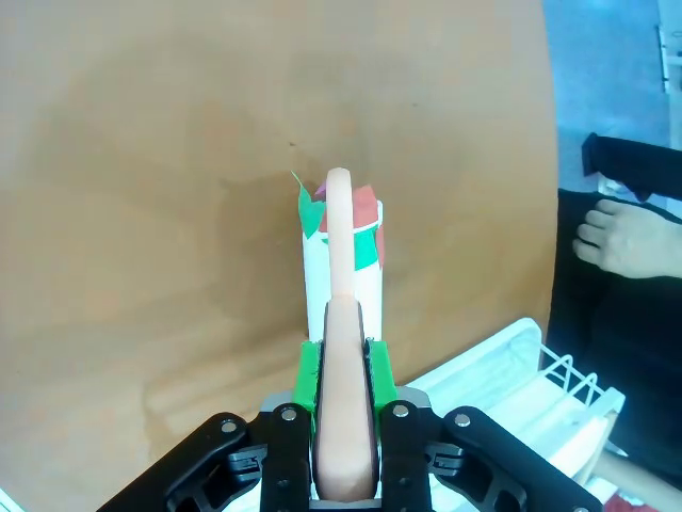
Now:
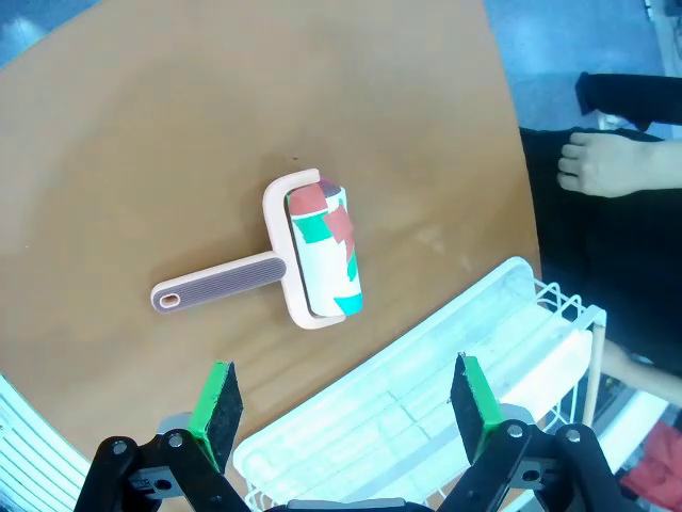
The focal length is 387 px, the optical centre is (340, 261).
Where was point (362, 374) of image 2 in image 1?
hidden
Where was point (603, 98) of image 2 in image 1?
[610, 163]
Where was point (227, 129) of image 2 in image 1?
[213, 87]
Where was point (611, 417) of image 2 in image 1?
hidden
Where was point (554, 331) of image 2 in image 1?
[568, 414]
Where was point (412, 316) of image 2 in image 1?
[402, 373]
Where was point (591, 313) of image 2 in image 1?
[612, 397]
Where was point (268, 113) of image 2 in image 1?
[272, 78]
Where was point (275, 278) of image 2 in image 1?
moved
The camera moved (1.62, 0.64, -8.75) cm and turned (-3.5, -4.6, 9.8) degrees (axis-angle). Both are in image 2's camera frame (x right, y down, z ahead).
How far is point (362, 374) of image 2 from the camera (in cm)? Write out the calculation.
Same point in image 1: hidden, so can't triangulate
Depth ≈ 40.0 cm
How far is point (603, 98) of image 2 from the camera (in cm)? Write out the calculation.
Same point in image 1: (610, 163)
Lens distortion: too large to triangulate
Depth ≈ 137.0 cm
